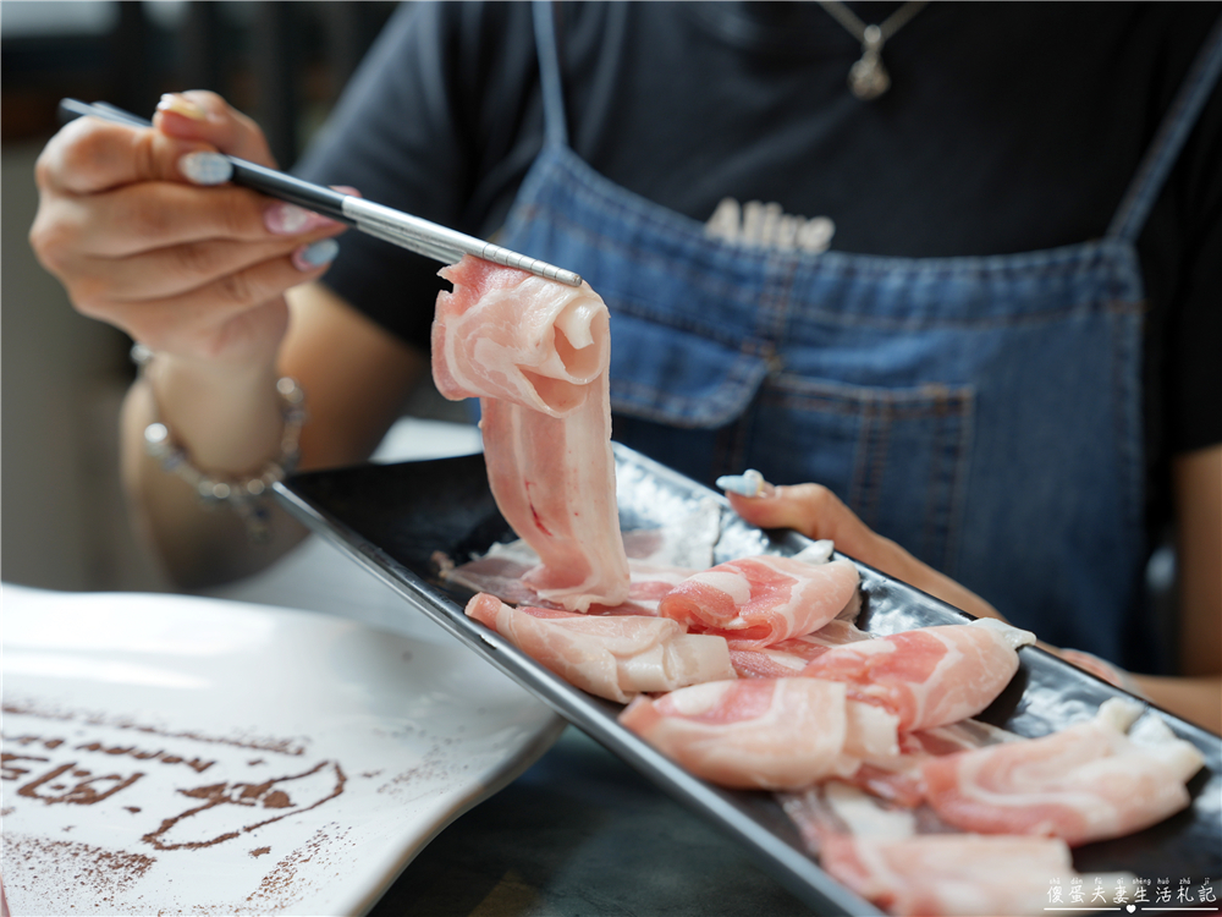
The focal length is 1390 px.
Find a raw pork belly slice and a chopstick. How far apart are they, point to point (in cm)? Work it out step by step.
Raw pork belly slice: pixel (540, 417), depth ≈ 40.5 cm
Chopstick: pixel (350, 209), depth ≈ 41.3 cm
Offset in the image plane ≈ 8.5 cm
Depth offset = 41.3 − 40.5 = 0.8 cm
Distance = √(offset in the image plane² + depth offset²) = √(8.5² + 0.8²) = 8.5 cm
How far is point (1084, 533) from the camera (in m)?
0.540
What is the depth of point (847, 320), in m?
0.532
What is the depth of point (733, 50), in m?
0.556
